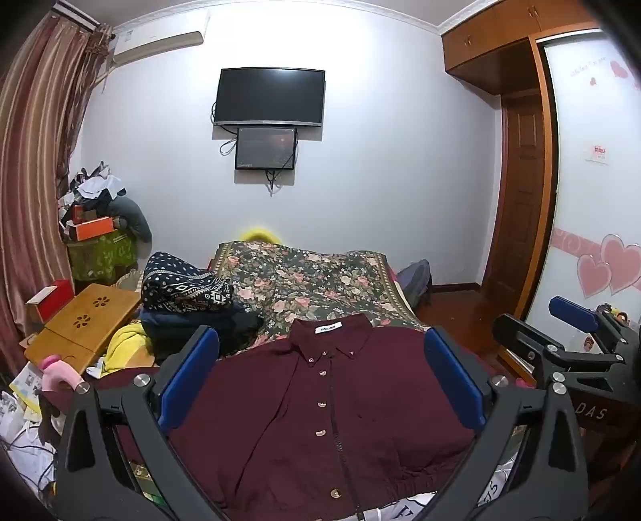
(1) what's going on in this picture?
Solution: a gripper with blue-padded jaws is held over a maroon shirt laid out in a cluttered bedroom with white walls, a floral cover and screens on the wall.
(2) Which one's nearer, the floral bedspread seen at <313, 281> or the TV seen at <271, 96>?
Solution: floral bedspread
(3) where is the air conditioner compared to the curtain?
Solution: it's high on the wall, just to the right of the curtain.
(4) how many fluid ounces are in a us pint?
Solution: 16 fluid ounces
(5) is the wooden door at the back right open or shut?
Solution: it looks shut.
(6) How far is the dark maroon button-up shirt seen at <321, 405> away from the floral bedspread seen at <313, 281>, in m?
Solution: 0.58
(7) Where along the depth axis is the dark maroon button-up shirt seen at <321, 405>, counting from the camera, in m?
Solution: 0.34
